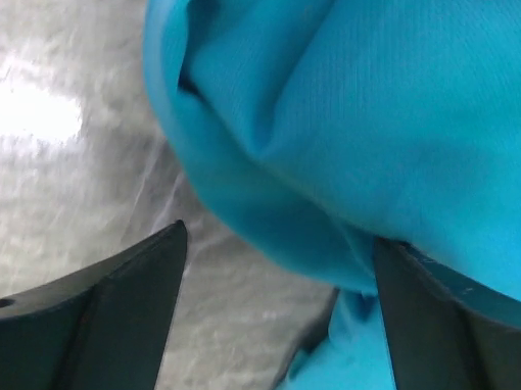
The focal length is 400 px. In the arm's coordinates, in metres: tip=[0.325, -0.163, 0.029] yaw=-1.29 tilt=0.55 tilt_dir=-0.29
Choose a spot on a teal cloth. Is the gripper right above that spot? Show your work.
Teal cloth: pixel (426, 98)
Spot straight below the gripper: (278, 234)
Gap right in the picture ≈ 0.025 m
Gap up in the picture ≈ 0.057 m
Picture right, in the arm's axes = (cos(yaw), sin(yaw)) = (cos(-1.29), sin(-1.29)) = (0.277, -0.961)
Picture up, in the arm's axes = (-sin(yaw), cos(yaw)) = (0.961, 0.277)
Move = gap right * picture right + gap up * picture up = 0.025 * (0.277, -0.961) + 0.057 * (0.961, 0.277) = (0.062, -0.008) m
Target = tip + move = (0.325, -0.163) + (0.062, -0.008) = (0.387, -0.171) m
Length of the move = sqrt(0.062^2 + (-0.008)^2) = 0.063 m
Lined up (within 0.02 m)? 0.063 >= 0.02, so no
